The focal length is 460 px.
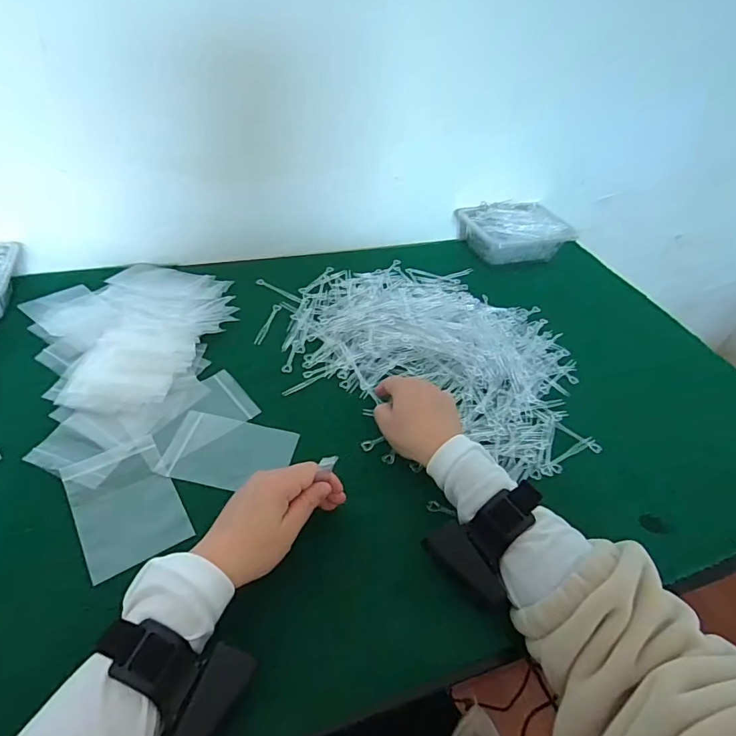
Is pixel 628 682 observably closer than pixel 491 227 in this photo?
Yes

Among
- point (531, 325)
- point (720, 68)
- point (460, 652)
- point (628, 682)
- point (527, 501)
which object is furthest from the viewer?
point (720, 68)

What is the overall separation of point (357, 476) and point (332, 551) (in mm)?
83

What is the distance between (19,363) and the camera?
51.6 centimetres

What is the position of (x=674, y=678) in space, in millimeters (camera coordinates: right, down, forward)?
(182, 184, 273)

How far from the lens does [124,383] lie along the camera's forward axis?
49.6 centimetres

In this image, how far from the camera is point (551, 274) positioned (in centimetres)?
92.3

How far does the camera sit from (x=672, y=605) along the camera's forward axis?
0.333 metres

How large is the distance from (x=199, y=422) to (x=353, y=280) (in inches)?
12.43

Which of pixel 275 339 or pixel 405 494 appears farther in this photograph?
pixel 275 339

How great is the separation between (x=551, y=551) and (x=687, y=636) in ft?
0.299

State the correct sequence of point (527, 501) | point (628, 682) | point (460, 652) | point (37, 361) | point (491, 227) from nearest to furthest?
point (628, 682)
point (527, 501)
point (460, 652)
point (37, 361)
point (491, 227)

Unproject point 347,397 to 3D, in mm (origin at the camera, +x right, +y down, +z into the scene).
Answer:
(-24, 34, 540)

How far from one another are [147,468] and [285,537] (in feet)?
0.561

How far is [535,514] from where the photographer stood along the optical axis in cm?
37.8

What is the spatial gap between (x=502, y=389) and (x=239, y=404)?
0.309 m

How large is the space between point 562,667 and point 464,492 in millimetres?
136

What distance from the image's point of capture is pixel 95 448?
44.8cm

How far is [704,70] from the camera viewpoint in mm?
1392

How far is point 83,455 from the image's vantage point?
441 mm

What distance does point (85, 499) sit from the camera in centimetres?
41.4

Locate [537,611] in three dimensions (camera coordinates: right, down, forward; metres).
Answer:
(0.124, 0.177, 0.337)

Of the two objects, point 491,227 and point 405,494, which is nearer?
point 405,494
